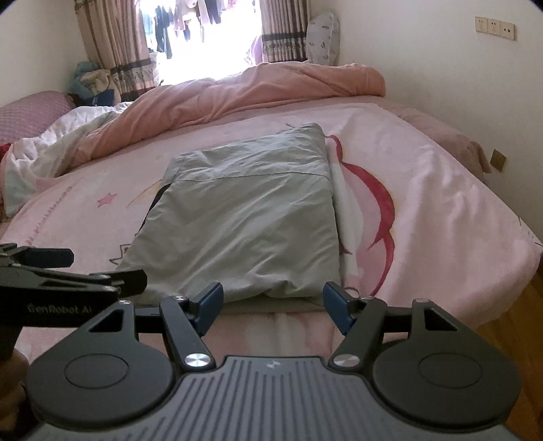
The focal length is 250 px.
Checking: how far is the point at <340, 54> from the point at <389, 162>, in cm?
Answer:
227.6 centimetres
What distance is the point at <288, 24> from the camera at, in cm?
Answer:
202.8 centimetres
Depth to the point at <425, 281>, please. Answer in cm.
Answer:
22.7 centimetres
Is it the point at <426, 342> or the point at <353, 302> that's closer to the camera?
Answer:
The point at <426, 342>
Work out how far the point at <340, 54> is from the camera's viewpoint. Answer in cm.
Answer:
201.3 centimetres
Need to know the nearer one: the point at <69, 145> or the point at <389, 162>.
Answer:
The point at <389, 162>
How far is the point at <288, 24> located from the point at <426, 342>, in cm?
Answer:
292.2 centimetres
